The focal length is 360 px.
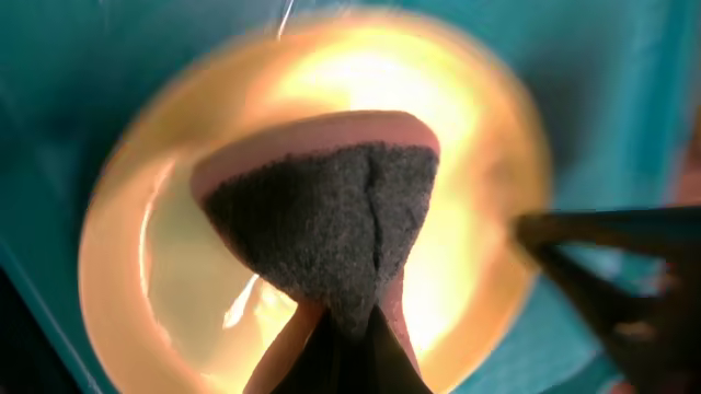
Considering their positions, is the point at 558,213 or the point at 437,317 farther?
the point at 437,317

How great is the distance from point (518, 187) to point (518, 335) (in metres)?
0.104

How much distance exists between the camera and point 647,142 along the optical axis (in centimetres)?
20.1

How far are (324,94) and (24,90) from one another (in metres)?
0.094

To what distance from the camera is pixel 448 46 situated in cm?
14.6

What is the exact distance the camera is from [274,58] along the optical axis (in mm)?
126

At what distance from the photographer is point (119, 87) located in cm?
11.4

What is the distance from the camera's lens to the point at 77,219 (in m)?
0.121

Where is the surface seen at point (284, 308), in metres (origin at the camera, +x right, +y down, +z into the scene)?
(-0.029, 0.048, 0.154)

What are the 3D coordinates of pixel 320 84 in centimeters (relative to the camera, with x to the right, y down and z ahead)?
(-1.2, -4.3, 13.6)

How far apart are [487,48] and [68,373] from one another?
213mm

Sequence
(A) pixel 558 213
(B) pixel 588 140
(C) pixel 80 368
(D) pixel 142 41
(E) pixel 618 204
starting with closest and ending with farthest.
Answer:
(D) pixel 142 41
(C) pixel 80 368
(A) pixel 558 213
(B) pixel 588 140
(E) pixel 618 204

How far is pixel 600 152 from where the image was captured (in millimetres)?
193

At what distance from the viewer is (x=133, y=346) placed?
0.138 metres

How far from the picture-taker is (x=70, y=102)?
111 millimetres

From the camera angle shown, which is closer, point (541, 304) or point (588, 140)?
point (588, 140)

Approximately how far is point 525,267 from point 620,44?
4.78 inches

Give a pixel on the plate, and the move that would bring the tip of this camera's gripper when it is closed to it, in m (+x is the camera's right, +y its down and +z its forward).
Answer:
(144, 252), offset (-0.077, -0.013, 0.038)
